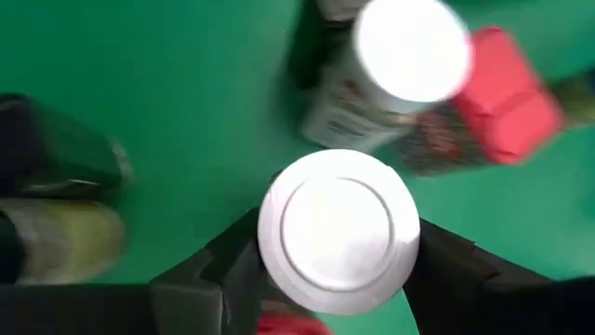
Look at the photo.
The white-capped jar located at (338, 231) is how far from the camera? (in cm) In this image, the depth of the white-capped jar located at (338, 231) is roughly 8 centimeters.
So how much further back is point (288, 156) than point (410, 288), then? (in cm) The camera's distance to point (288, 156) is greater than its distance to point (410, 288) by 12 centimeters.
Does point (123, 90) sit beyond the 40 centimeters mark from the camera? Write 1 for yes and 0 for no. 0
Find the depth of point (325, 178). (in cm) Point (325, 178) is at a depth of 9 centimeters.
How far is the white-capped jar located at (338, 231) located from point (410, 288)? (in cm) The actual distance between the white-capped jar located at (338, 231) and point (410, 288) is close to 3 centimeters.
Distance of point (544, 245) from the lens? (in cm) Point (544, 245) is at a depth of 24 centimeters.
